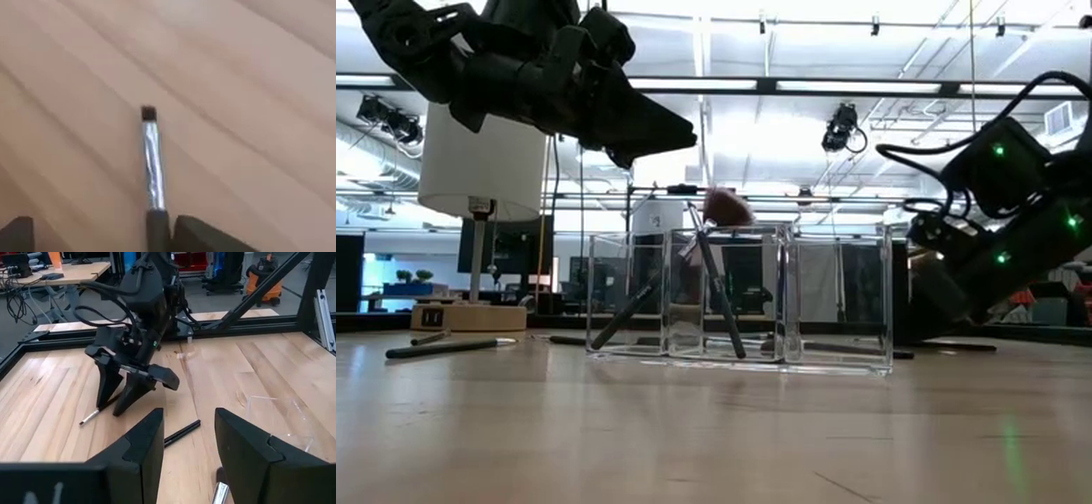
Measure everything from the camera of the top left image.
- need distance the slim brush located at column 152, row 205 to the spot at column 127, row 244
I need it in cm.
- 1.3 centimeters.
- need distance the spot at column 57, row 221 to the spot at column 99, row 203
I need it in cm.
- 1.2 centimeters.
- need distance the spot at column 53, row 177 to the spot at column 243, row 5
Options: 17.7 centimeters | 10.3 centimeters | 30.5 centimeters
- 10.3 centimeters
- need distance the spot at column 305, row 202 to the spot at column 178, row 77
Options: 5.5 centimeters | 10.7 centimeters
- 5.5 centimeters
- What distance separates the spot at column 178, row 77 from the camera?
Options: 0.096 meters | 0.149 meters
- 0.149 meters
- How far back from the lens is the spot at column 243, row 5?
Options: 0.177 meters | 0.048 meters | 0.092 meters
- 0.177 meters
